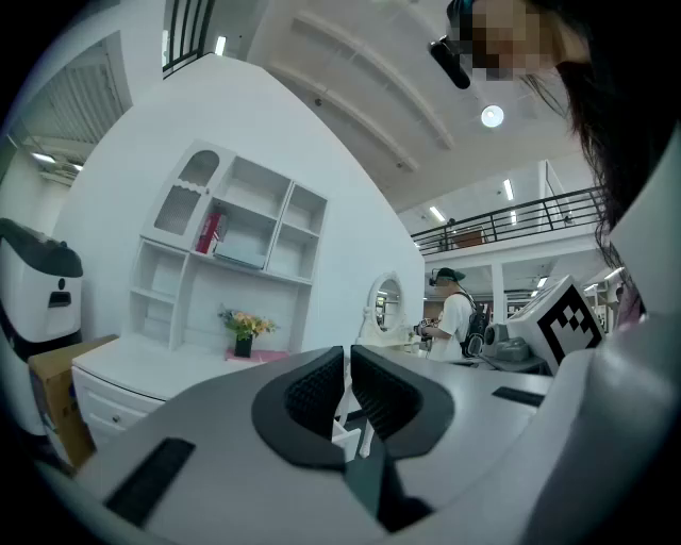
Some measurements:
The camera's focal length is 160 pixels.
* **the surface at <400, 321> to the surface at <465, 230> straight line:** 410 centimeters
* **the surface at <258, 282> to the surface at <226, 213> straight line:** 48 centimeters
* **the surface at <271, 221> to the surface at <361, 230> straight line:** 95 centimeters
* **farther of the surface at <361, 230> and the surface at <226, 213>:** the surface at <361, 230>
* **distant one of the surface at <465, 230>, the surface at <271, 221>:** the surface at <465, 230>
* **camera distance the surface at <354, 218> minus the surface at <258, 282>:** 58 centimeters
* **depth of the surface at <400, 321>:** 178 centimeters
